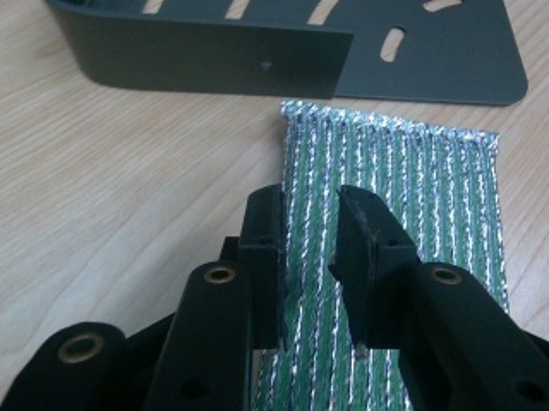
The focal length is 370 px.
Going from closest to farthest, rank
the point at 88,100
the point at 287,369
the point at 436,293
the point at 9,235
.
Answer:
the point at 436,293 < the point at 287,369 < the point at 9,235 < the point at 88,100

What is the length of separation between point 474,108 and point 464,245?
83mm

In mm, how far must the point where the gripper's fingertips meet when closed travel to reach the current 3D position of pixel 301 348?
35

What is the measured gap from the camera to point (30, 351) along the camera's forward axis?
127mm

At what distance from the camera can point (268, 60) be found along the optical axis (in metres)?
0.150

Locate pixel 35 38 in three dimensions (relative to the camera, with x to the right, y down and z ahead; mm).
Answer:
(-113, -79, 174)

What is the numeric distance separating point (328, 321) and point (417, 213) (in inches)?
2.15

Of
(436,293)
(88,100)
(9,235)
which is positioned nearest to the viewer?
(436,293)

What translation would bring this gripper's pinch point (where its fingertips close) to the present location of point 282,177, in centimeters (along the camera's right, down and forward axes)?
(-0.7, -1.9, 4.6)

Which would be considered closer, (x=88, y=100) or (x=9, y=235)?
(x=9, y=235)

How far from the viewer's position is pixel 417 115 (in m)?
0.174

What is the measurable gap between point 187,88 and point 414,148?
0.332 ft

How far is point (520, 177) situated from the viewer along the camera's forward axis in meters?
0.168

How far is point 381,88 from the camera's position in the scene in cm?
17.6

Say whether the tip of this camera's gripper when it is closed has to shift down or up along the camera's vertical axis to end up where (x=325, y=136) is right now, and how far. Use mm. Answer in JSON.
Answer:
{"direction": "up", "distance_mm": 35}

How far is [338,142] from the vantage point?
0.149 m

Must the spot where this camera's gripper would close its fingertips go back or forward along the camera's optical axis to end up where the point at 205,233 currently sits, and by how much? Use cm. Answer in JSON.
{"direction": "forward", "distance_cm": 3.4}

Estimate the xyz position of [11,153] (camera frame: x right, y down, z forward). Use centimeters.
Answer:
(-10.9, -2.2, 15.2)

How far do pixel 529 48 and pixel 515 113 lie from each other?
0.046 meters

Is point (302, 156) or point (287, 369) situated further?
point (302, 156)

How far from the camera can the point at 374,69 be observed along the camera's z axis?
7.09 inches

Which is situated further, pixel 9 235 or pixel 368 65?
pixel 368 65

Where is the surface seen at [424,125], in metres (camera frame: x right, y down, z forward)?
(0.064, -0.034, 0.158)

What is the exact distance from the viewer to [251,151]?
6.34 inches

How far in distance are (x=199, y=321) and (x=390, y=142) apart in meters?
0.119

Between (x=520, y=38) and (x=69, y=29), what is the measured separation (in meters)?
0.220

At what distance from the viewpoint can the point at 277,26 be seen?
0.135m
